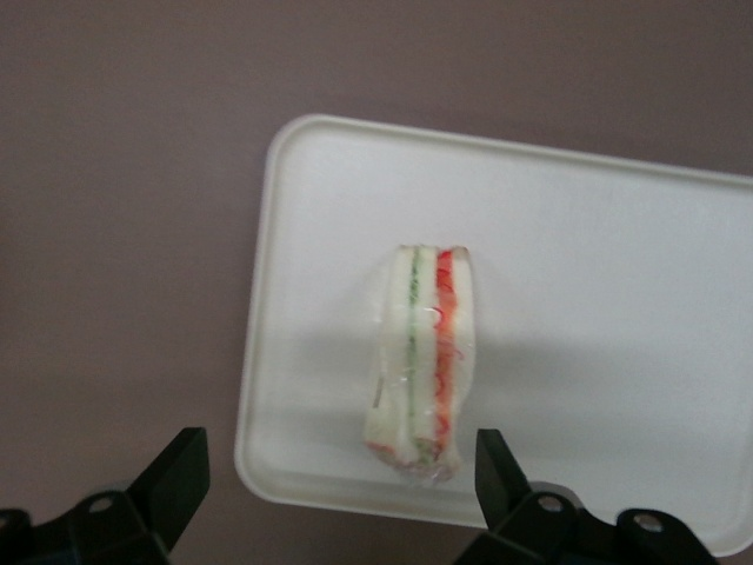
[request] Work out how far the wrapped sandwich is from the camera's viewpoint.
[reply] 0.244 metres
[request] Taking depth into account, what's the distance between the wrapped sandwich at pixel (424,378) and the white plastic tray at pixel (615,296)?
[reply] 0.163 metres
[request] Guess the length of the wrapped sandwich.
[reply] 0.136 metres
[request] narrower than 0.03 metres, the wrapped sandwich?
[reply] no
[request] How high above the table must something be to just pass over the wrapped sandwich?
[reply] 0.095 metres
